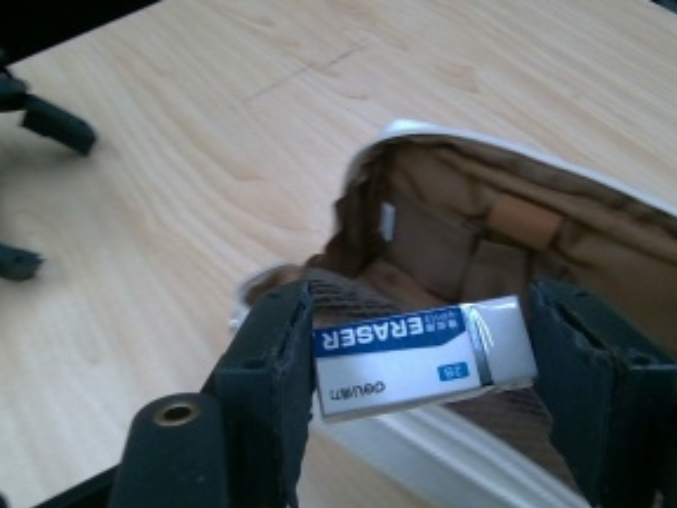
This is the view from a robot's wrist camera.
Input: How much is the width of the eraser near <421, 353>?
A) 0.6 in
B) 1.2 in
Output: A) 0.6 in
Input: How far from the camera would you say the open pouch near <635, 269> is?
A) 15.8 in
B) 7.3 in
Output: B) 7.3 in
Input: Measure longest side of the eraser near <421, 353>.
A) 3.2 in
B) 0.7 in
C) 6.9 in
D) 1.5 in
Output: D) 1.5 in
